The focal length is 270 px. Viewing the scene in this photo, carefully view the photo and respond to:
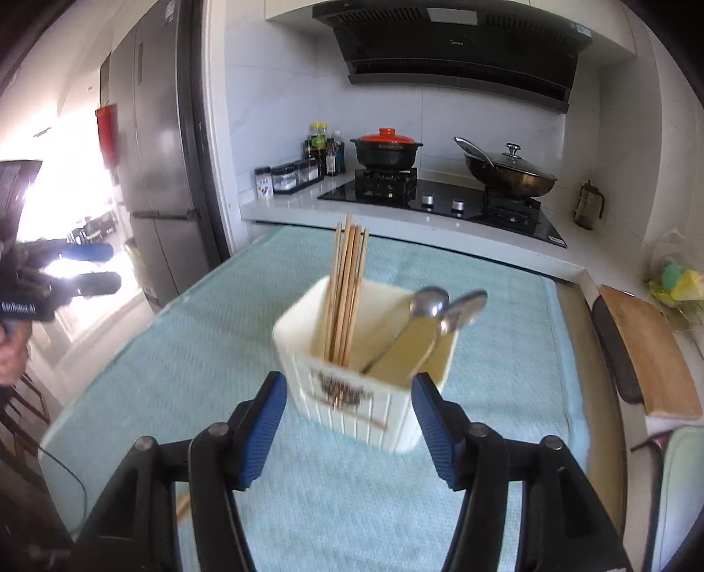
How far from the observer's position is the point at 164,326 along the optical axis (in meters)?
0.441

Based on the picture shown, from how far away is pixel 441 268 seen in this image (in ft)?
1.849

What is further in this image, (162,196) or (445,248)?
(162,196)

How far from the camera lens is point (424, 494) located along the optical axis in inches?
8.84

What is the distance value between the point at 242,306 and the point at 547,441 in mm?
499

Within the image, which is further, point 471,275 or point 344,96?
point 344,96

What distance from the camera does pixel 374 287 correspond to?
30.6cm

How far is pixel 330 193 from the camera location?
829 millimetres

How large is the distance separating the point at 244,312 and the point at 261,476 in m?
0.302

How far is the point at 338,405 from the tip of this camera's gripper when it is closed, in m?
0.132

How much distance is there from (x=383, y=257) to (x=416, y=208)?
8.53 inches

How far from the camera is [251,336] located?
0.420 metres

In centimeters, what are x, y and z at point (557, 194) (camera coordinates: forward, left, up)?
(80.8, -87.9, 46.1)

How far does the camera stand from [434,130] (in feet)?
2.997

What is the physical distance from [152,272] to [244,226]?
0.961 metres

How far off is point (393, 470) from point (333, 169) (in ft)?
3.731

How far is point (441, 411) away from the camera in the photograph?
8.5 centimetres

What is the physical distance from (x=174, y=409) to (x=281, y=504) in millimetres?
206

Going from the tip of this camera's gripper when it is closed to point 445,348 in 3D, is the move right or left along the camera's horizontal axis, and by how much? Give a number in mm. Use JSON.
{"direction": "right", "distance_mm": 89}

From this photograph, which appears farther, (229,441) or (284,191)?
(284,191)

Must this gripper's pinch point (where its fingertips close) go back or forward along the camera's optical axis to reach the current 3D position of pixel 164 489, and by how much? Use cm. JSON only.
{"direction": "back", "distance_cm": 7.8}

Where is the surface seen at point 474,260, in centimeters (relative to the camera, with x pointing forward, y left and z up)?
(58.1, -29.7, 10.4)

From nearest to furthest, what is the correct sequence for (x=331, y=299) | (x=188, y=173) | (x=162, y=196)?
(x=331, y=299)
(x=188, y=173)
(x=162, y=196)

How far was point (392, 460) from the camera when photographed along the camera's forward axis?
26.0cm

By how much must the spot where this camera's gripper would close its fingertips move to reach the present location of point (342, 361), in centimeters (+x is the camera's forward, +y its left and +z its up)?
(17.9, 0.7, -2.9)

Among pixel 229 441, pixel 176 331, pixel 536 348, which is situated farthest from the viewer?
pixel 176 331

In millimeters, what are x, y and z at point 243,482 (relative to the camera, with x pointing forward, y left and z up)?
(61, 30, -50)
